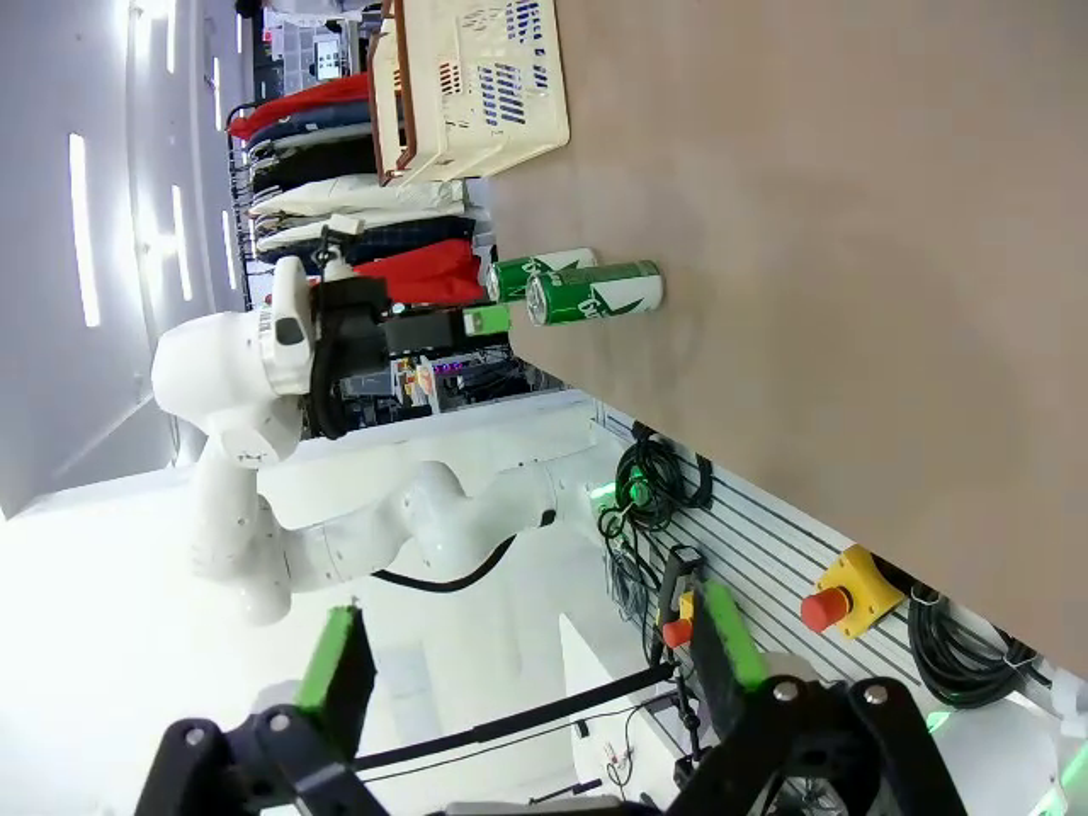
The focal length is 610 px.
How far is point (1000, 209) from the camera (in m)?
0.245
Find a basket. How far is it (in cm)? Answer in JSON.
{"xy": [470, 68], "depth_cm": 65.0}
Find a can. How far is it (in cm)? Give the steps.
Position in the image: (614, 289)
Edge pixels: (528, 301), (661, 285)
Size in the image = √((661 - 528)² + (301 - 285)²) = 134 px
True size ≈ 13.6 cm
Depth = focal length · true size / size in the image = 610 · 13.6 / 134 = 61.9 cm
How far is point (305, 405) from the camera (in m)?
0.578
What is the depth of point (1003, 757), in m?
0.333
